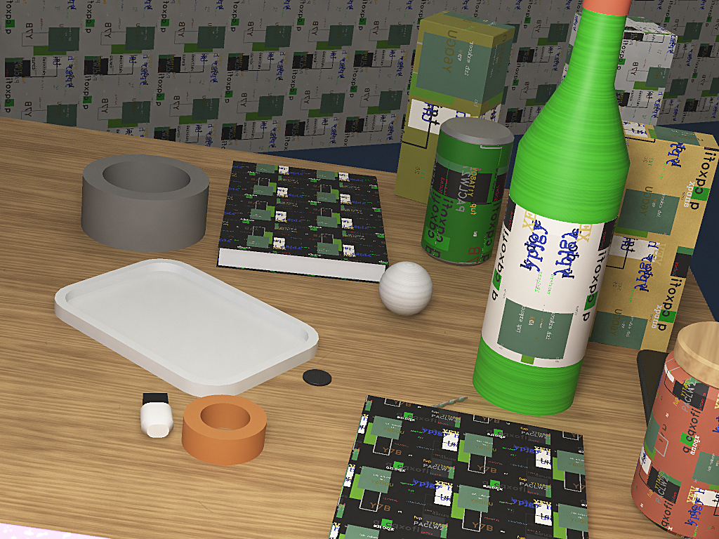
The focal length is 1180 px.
Operator: depth from camera for the bottle seen at (557, 229)
Roughly is fine. Spell it out.
Robot: Seventy-nine centimetres.
Operator: How about the roll of tape seen at (144, 211), does it exceed 20 centimetres across?
Robot: Nope.
Operator: At what distance from the camera does the can seen at (466, 191) appear? Roughly is fine. Spell it out.
Robot: One hundred three centimetres.
Operator: Depth reading at the roll of tape seen at (144, 211)? Roughly is fine. Spell it out.
Robot: Ninety-nine centimetres.
